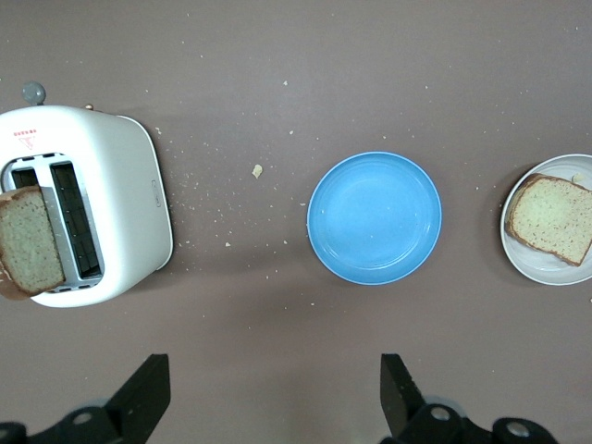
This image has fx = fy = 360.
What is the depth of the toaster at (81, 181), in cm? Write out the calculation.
Actual size ≈ 21.2 cm
Opposite edges: (63, 106), (109, 298)
Size in the image = √((109 − 63)² + (298 − 106)²) = 197 px
Distance = focal length × actual size ÷ size in the image = 360 × 21.2 ÷ 197 = 38.7 cm
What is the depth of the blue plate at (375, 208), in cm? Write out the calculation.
Actual size ≈ 19.8 cm
Opposite edges: (307, 218), (440, 218)
Size in the image = 440 − 307 = 133 px
Distance = focal length × actual size ÷ size in the image = 360 × 19.8 ÷ 133 = 53.6 cm
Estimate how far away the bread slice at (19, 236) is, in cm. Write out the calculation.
Actual size ≈ 10.3 cm
Opposite edges: (8, 192), (35, 294)
Size in the image = √((35 − 8)² + (294 − 192)²) = 106 px
Distance = focal length × actual size ÷ size in the image = 360 × 10.3 ÷ 106 = 35.0 cm
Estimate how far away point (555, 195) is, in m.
0.524
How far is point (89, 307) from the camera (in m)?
0.573
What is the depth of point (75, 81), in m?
0.512
